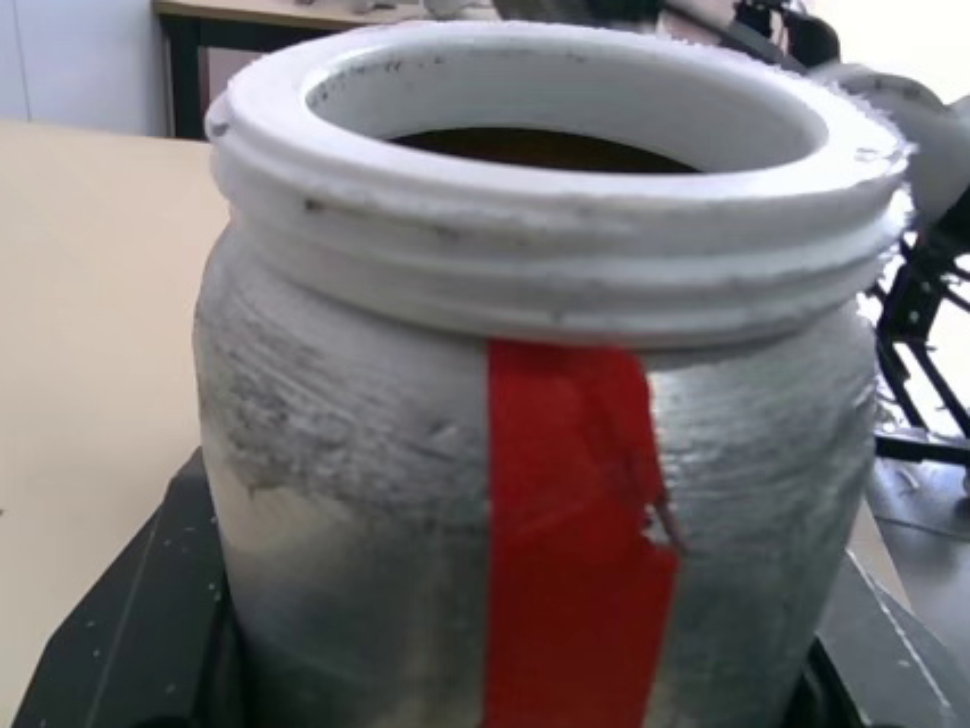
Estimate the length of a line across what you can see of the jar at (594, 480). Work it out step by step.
True span: about 4.4 cm
Edge pixels: (210, 480), (864, 480)
Span in the image = 864 - 210 = 654 px
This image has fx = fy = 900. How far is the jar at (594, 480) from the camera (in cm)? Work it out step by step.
Depth = focal length * true span / span in the image = 900 * 4.4 / 654 = 6.1 cm
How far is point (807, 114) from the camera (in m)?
0.062
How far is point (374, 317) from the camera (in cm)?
5.5
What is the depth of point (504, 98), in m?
0.068
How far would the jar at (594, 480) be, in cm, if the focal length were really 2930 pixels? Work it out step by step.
Depth = focal length * true span / span in the image = 2930 * 4.4 / 654 = 19.7 cm
